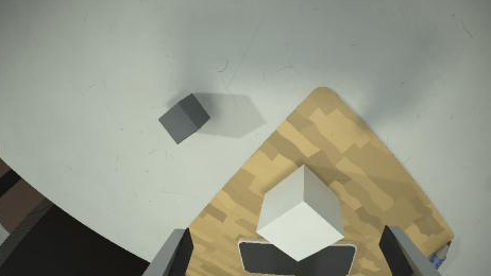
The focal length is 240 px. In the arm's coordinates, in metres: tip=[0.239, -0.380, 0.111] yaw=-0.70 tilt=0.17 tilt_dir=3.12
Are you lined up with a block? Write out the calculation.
Block: at (301, 214)
Going straight down, the gripper lands at: (297, 139)
Error right in the image ≈ 0.007 m
Error up in the image ≈ -0.039 m
Image right, in the arm's axes = (cos(yaw), sin(yaw)) = (cos(-0.70), sin(-0.70)) = (0.765, -0.644)
Image up, in the arm's axes = (-sin(yaw), cos(yaw)) = (0.644, 0.765)
Move = error right × image right + error up × image up = 0.007 × (0.765, -0.644) + (-0.039) × (0.644, 0.765) = (-0.020, -0.034) m
New position = tip + move = (0.239, -0.380) + (-0.020, -0.034) = (0.219, -0.414) m
Distance to move = √((-0.020)² + (-0.034)²) = 0.039 m
Lined up (within 0.02 m)? 0.039 ≥ 0.02, so no
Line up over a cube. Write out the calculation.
Cube: at (184, 118)
Going straight down, the gripper lands at: (297, 139)
Error right in the image ≈ -0.091 m
Error up in the image ≈ 0.028 m
Image right, in the arm's axes = (cos(yaw), sin(yaw)) = (cos(-0.70), sin(-0.70)) = (0.765, -0.644)
Image up, in the arm's axes = (-sin(yaw), cos(yaw)) = (0.644, 0.765)
Move = error right × image right + error up × image up = -0.091 × (0.765, -0.644) + 0.028 × (0.644, 0.765) = (-0.052, 0.080) m
New position = tip + move = (0.239, -0.380) + (-0.052, 0.080) = (0.187, -0.300) m
Distance to move = √((-0.052)² + 0.080²) = 0.095 m
Already lined up (within 0.02 m)? 0.095 ≥ 0.02, so no
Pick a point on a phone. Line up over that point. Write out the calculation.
Phone: at (282, 263)
Going straight down, the gripper lands at: (297, 139)
Error right in the image ≈ -0.007 m
Error up in the image ≈ -0.172 m
Image right, in the arm's axes = (cos(yaw), sin(yaw)) = (cos(-0.70), sin(-0.70)) = (0.765, -0.644)
Image up, in the arm's axes = (-sin(yaw), cos(yaw)) = (0.644, 0.765)
Move = error right × image right + error up × image up = -0.007 × (0.765, -0.644) + (-0.172) × (0.644, 0.765) = (-0.116, -0.127) m
New position = tip + move = (0.239, -0.380) + (-0.116, -0.127) = (0.123, -0.507) m
Distance to move = √((-0.116)² + (-0.127)²) = 0.172 m
Already lined up (within 0.02 m)? 0.172 ≥ 0.02, so no
